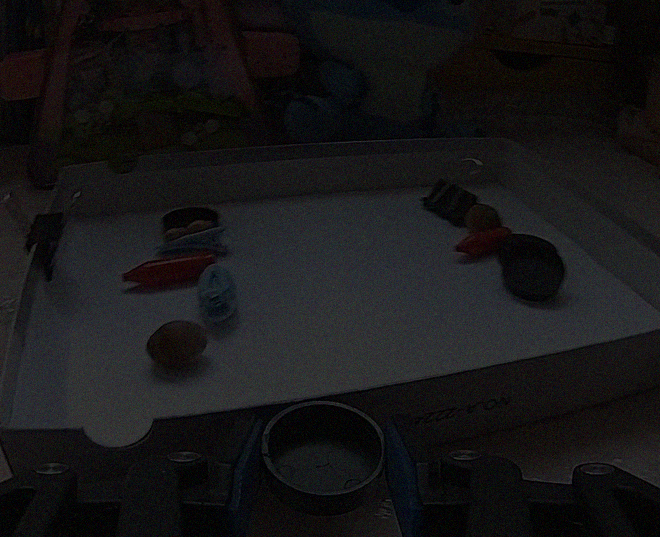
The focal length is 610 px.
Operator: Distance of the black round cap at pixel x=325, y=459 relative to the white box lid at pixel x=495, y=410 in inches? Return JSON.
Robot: {"result_in": 2.9}
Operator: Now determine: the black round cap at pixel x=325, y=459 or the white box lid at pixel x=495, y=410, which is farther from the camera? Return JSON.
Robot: {"result": "white box lid"}
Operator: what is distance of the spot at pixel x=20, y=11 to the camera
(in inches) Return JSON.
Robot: {"result_in": 16.7}
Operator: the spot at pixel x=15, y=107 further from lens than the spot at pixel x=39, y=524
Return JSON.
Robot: {"result": true}
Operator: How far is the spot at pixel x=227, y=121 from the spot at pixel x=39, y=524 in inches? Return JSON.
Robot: {"result_in": 14.8}
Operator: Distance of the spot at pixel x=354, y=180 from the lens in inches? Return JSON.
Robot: {"result_in": 15.3}
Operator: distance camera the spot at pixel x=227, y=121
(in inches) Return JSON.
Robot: {"result_in": 16.6}
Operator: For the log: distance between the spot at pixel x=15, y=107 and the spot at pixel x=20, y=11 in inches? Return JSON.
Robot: {"result_in": 3.3}
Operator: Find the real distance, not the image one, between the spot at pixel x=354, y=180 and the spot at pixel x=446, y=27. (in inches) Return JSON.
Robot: {"result_in": 5.7}
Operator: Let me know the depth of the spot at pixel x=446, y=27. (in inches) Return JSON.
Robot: {"result_in": 16.6}
